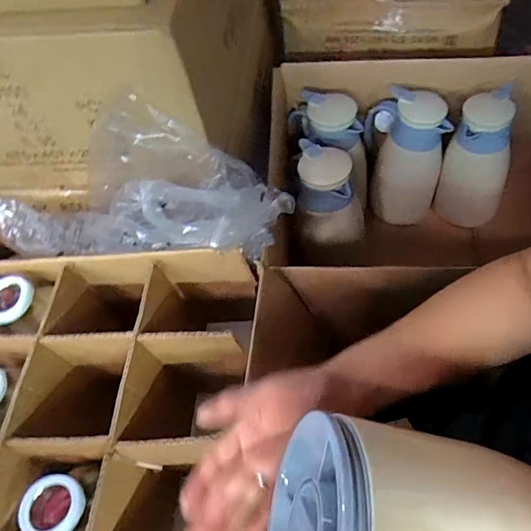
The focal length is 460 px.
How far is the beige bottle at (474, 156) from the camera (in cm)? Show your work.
Opposite edges: (496, 88), (465, 228)
Actual size ≈ 28.4 cm
Apparent size = √((496 - 465)² + (228 - 88)²) = 143 px
Distance = focal length · actual size / apparent size = 460 · 28.4 / 143 = 91.4 cm
